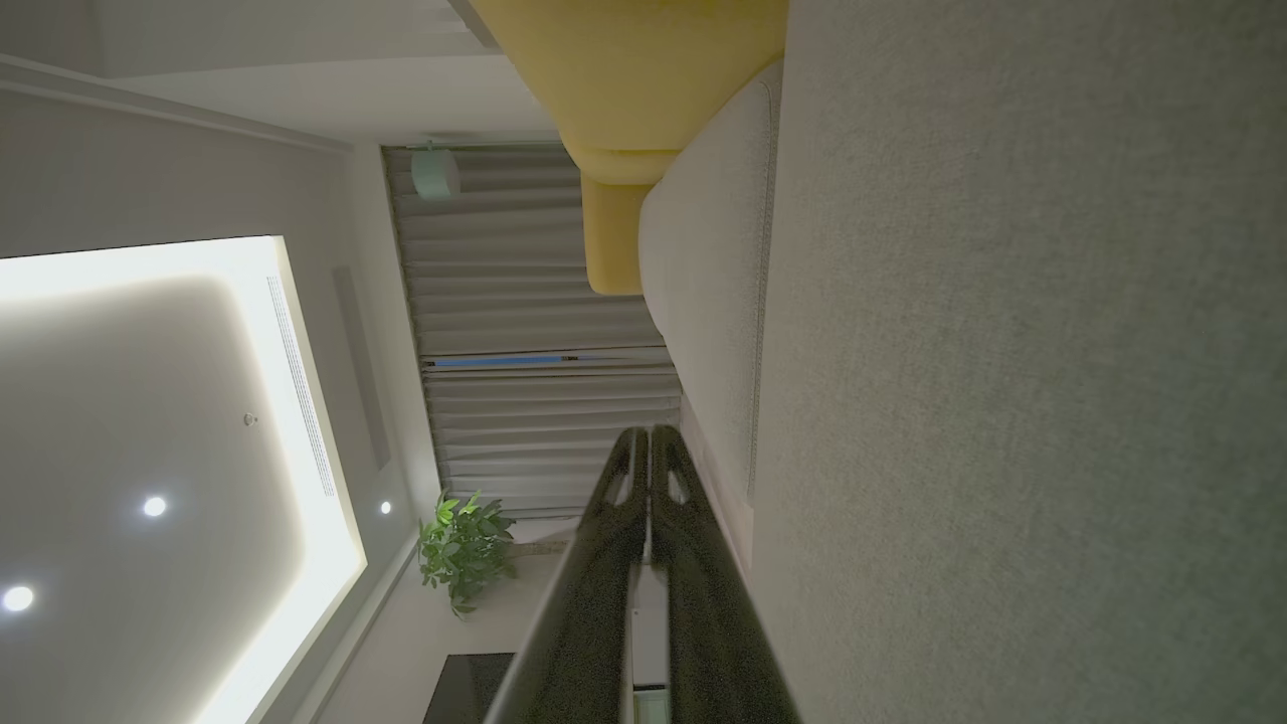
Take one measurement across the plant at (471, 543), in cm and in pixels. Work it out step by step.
Real size ≈ 70.9 cm
Opposite edges: (424, 582), (503, 518)
Size in pixels = √((503 - 424)² + (582 - 518)²) = 102 px
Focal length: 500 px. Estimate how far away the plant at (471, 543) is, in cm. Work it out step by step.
Depth = focal length · real size / size in pixels = 500 · 70.9 / 102 = 347.5 cm
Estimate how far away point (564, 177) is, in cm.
342.3
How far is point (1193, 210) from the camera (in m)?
0.095
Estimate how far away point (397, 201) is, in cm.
344.4
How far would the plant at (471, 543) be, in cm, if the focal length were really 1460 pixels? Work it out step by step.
Depth = focal length · real size / size in pixels = 1460 · 70.9 / 102 = 1014.8 cm
